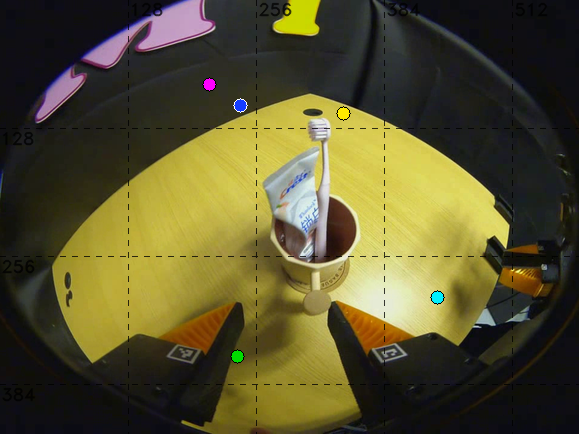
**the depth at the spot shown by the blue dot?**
40.8 cm

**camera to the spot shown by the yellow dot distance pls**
47.1 cm

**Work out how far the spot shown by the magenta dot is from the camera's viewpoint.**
29.2 cm

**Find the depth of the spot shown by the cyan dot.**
19.9 cm

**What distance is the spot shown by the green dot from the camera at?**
17.9 cm

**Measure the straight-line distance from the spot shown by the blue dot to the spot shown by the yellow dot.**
28.7 cm

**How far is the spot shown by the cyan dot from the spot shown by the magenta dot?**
60.8 cm

